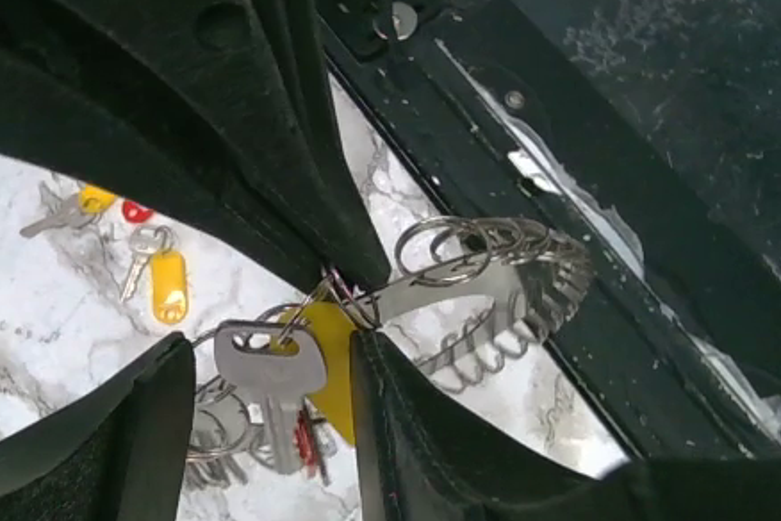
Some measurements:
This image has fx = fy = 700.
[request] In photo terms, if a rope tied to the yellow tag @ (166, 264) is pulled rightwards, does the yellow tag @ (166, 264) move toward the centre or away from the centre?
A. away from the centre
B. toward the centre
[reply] B
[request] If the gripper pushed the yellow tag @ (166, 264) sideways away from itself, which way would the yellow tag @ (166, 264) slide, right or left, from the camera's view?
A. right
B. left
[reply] B
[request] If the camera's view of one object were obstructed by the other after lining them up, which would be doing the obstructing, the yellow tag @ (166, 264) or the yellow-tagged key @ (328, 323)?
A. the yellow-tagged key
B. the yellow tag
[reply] A
